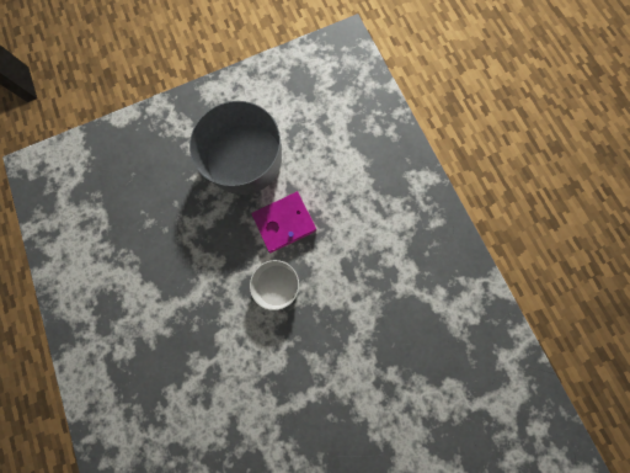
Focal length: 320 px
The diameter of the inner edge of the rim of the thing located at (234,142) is 142 mm.
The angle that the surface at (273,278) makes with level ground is 0°.
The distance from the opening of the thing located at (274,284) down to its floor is 24 mm.
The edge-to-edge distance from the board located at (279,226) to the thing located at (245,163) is 33 mm.
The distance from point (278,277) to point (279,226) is 84 mm.
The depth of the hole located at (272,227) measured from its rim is 7 mm.
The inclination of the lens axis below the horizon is 79°.
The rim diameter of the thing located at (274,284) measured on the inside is 73 mm.
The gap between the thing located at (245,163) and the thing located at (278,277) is 121 mm.
